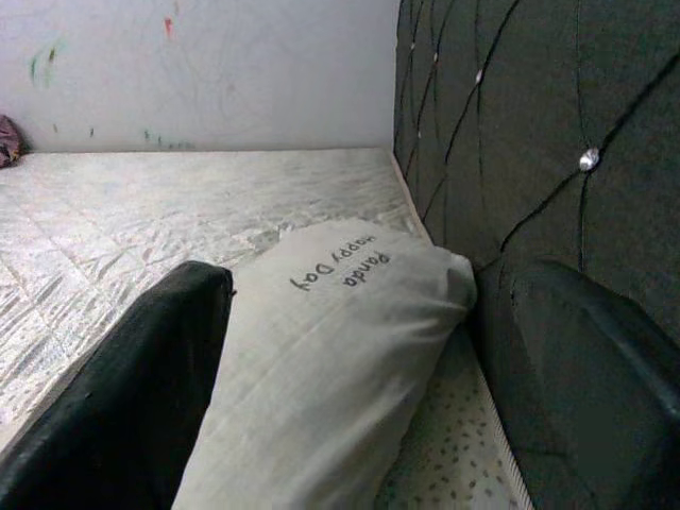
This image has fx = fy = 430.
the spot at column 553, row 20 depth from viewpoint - 0.398 meters
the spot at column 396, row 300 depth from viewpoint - 0.503 meters
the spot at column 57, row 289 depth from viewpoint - 0.781 meters
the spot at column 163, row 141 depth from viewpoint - 1.468 meters
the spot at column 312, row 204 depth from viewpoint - 1.075 meters
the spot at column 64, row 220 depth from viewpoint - 1.023 meters
